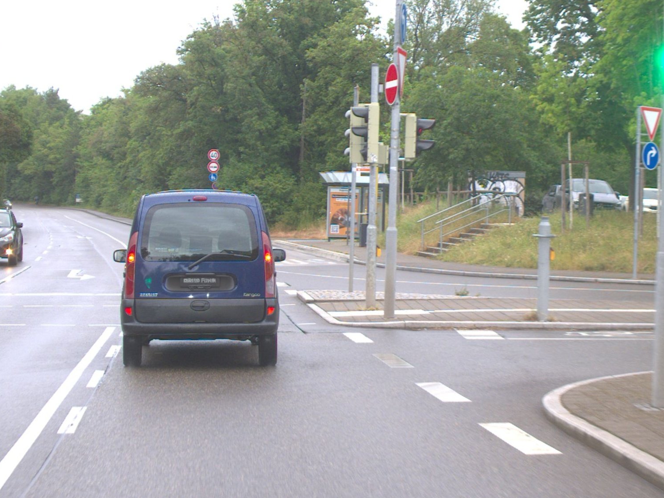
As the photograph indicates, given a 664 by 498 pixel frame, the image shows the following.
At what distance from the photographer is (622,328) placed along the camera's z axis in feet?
68.4

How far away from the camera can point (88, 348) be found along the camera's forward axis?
17.5 meters

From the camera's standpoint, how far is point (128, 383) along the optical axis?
13947mm

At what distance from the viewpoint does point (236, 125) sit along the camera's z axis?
79736 mm

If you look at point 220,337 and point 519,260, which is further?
point 519,260

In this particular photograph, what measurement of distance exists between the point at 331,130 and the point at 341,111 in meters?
5.36

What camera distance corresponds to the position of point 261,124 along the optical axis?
261ft

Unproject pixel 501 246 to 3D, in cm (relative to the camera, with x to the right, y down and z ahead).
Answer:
(458, -6, 4096)

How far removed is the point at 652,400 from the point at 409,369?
3.99 meters

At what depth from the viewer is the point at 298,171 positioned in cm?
7578

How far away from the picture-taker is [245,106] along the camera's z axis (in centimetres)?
7877

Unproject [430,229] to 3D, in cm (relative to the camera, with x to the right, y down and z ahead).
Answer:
(324, -65, 4964)

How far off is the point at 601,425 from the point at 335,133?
63.7 metres

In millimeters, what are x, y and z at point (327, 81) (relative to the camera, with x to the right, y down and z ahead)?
(-237, -8133, 73890)

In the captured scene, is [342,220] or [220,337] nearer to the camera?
[220,337]

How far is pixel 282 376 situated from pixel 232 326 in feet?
2.25

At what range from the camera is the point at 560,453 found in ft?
32.6

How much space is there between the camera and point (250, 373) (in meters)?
14.8

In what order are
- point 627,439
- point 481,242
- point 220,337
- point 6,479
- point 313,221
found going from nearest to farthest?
point 6,479
point 627,439
point 220,337
point 481,242
point 313,221

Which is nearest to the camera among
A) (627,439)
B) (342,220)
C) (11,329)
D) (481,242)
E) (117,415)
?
(627,439)

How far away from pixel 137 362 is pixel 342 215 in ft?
151

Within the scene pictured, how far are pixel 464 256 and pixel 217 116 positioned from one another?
127 ft
